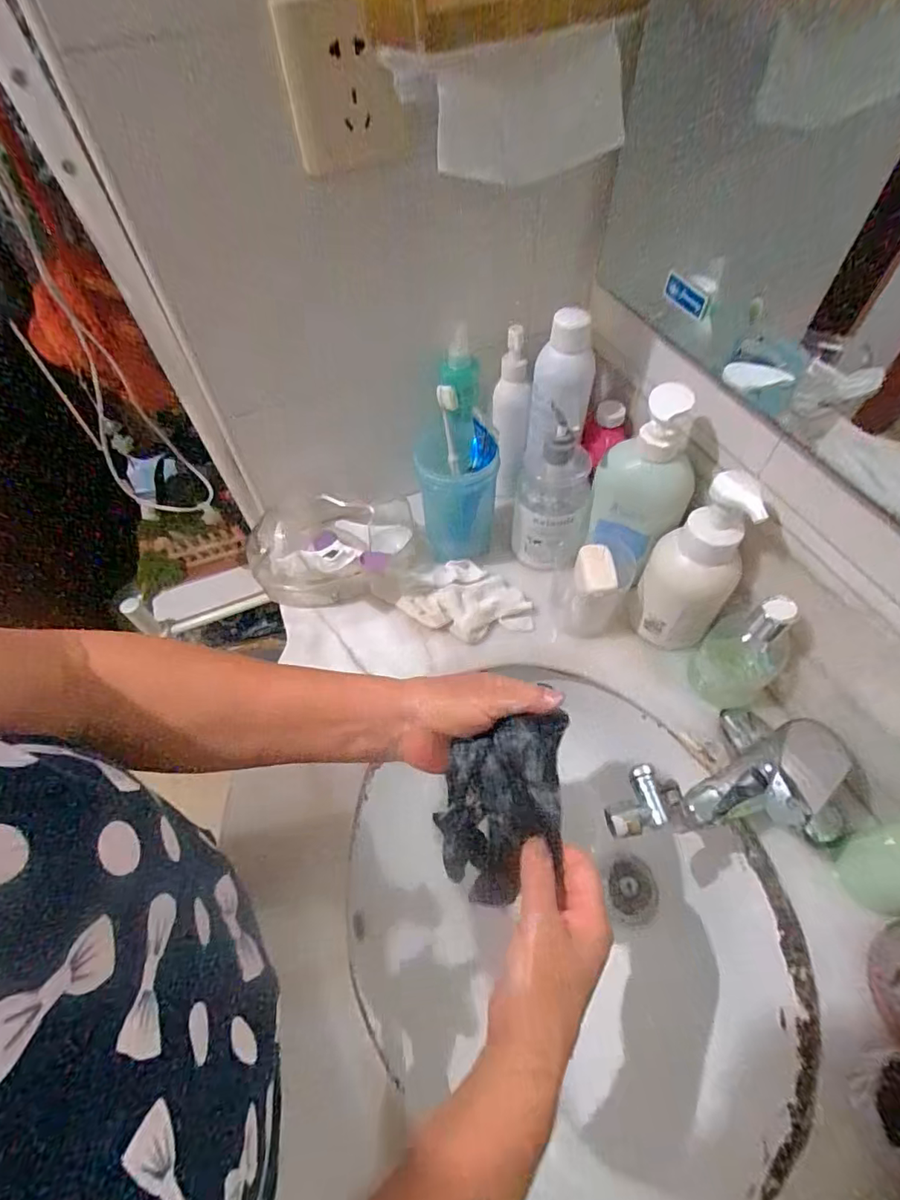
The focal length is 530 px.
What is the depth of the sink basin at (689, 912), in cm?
49.9
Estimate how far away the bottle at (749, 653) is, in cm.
47.2
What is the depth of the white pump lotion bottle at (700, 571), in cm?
47.5
